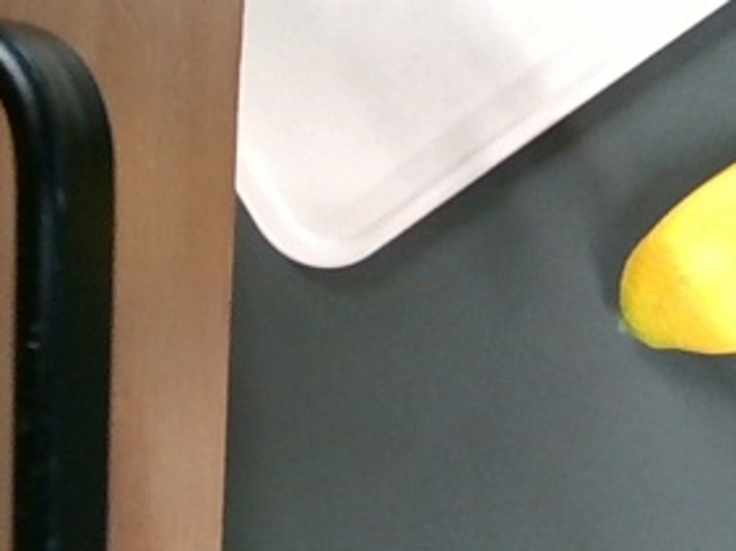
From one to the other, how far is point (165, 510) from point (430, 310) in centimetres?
20.2

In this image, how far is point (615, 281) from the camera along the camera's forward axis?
1.197ft

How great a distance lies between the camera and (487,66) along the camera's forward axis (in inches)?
14.58

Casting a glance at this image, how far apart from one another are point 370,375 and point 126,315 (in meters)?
0.22

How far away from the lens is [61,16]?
171 mm

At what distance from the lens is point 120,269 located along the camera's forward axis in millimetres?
188

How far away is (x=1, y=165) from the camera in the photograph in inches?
6.34

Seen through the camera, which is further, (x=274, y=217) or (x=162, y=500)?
(x=274, y=217)

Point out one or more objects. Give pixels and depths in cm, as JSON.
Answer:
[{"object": "handle", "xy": [61, 435], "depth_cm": 12.3}]

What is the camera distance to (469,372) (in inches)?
15.36

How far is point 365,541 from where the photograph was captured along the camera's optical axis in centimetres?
41.6

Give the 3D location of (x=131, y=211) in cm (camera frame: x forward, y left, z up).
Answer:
(19.0, 4.4, 1.2)

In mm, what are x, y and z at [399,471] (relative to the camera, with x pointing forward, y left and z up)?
(406, -13, -80)

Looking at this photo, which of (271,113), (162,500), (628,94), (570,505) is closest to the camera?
(162,500)

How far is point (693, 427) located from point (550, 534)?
70 mm

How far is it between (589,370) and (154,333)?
21.4cm

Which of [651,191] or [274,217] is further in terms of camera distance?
[274,217]

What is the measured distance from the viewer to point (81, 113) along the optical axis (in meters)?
0.13
